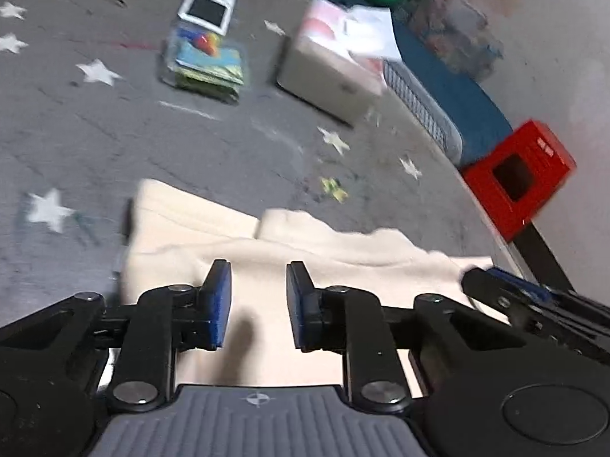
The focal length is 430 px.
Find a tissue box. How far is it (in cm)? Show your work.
Pixel: (319, 71)
Edges: (292, 38), (385, 87)
Span in the image = sqrt((385 - 292)^2 + (87 - 38)^2) = 105 px
Real span: about 9.1 cm
Depth = focal length * real span / span in the image = 430 * 9.1 / 105 = 37.3 cm
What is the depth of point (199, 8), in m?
0.379
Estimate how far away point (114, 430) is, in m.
0.049
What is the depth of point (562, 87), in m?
1.553
